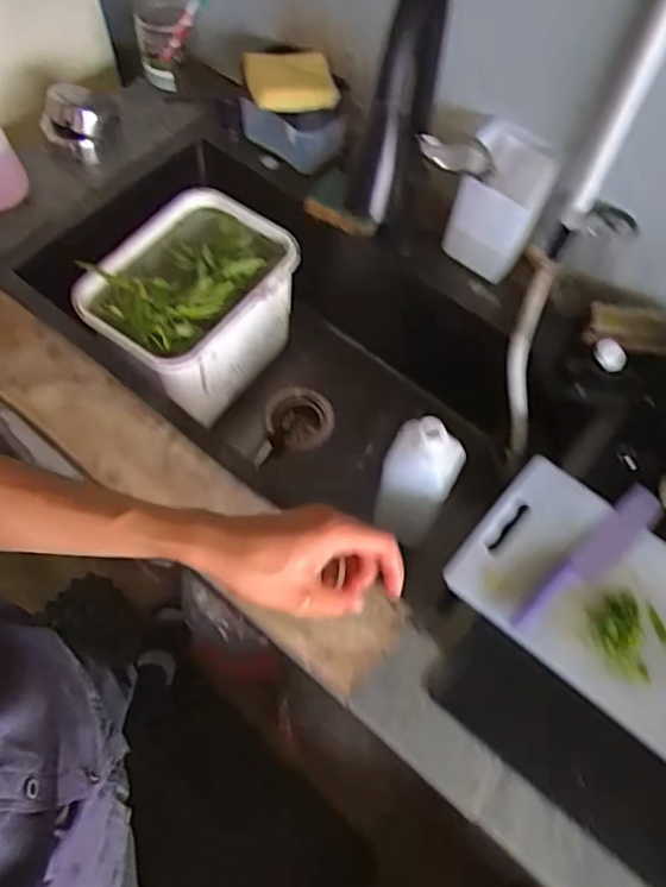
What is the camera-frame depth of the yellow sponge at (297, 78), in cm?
90.7
